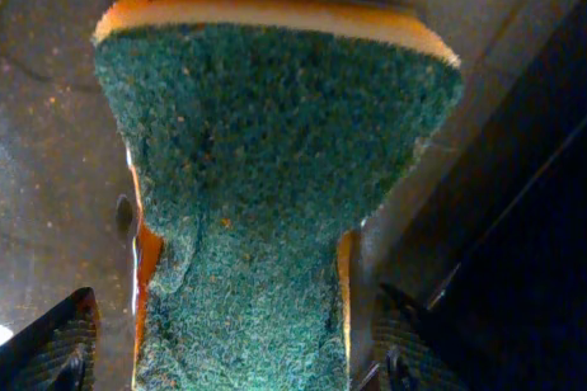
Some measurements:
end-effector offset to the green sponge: 0.7 cm to the right, 5.0 cm up and 0.9 cm back
